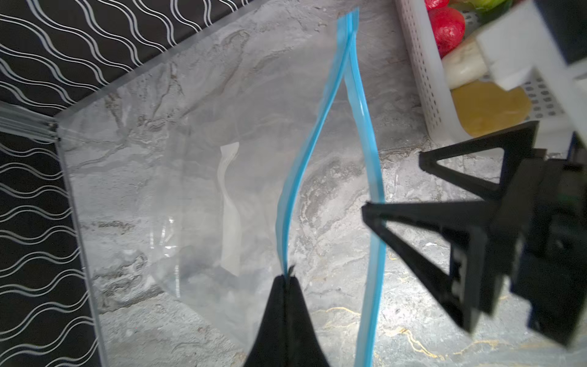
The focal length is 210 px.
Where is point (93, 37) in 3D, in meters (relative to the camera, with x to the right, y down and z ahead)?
(-0.336, -0.216, 0.352)

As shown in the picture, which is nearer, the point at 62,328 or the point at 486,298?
the point at 486,298

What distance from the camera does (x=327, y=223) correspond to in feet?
1.010

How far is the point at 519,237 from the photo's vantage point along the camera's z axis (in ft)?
0.255

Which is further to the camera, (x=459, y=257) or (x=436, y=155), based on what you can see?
(x=436, y=155)

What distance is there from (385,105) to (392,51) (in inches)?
3.39

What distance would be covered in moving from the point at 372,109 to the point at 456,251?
0.857 feet

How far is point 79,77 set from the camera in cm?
39.6

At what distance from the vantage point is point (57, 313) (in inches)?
13.61

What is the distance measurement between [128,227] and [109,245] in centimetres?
4.4

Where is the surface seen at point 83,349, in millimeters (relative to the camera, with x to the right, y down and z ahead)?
(-355, 288, 355)

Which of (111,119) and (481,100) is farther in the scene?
(111,119)

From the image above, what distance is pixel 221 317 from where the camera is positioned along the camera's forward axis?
310 mm

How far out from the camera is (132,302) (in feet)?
1.094

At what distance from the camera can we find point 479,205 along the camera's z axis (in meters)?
0.094

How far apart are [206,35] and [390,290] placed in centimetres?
50.5

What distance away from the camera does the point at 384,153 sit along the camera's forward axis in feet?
1.020
